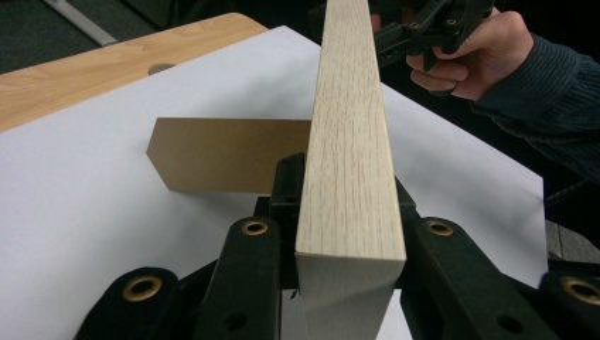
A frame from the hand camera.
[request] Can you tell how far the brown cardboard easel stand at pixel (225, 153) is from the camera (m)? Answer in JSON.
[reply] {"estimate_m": 0.231}
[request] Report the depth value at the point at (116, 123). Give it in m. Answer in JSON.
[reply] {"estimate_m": 0.293}
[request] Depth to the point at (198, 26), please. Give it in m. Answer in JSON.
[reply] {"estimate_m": 0.498}
